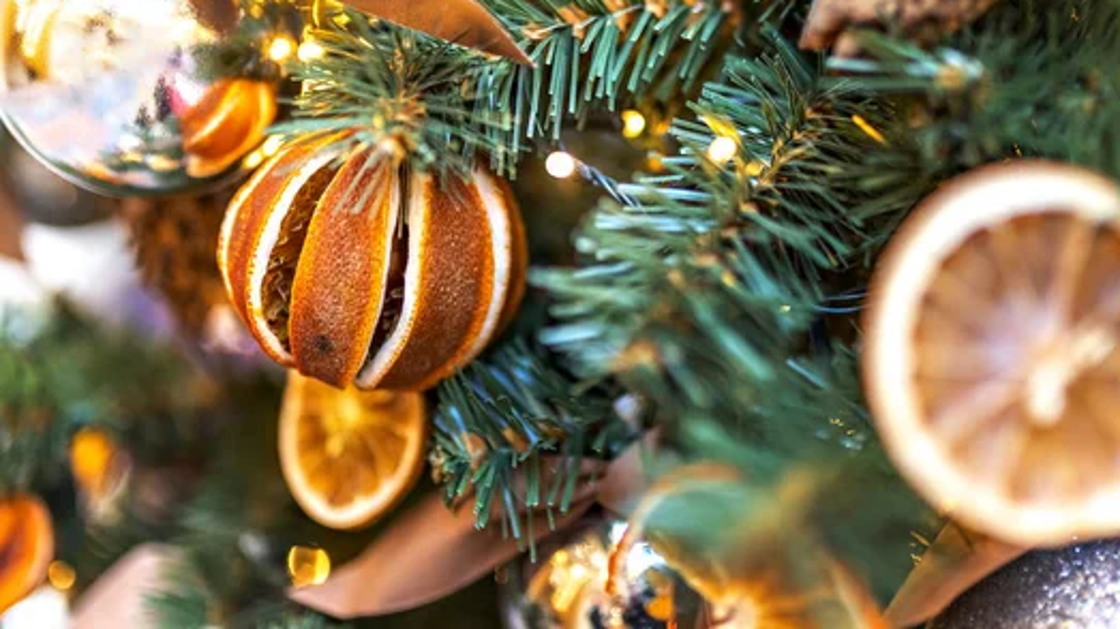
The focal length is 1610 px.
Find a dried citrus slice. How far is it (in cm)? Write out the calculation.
Position in the image: (1039, 358)
Edge pixels: (962, 178), (1116, 533)
Apparent span = sqrt((1116 - 962)^2 + (533 - 178)^2) = 387 px
Real span ≈ 6.7 cm
Distance from the camera = focal length * real span / apparent span = 1610 * 6.7 / 387 = 27.9 cm
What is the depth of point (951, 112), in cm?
30.4
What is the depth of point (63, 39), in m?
0.39
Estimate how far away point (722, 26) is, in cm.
38.5
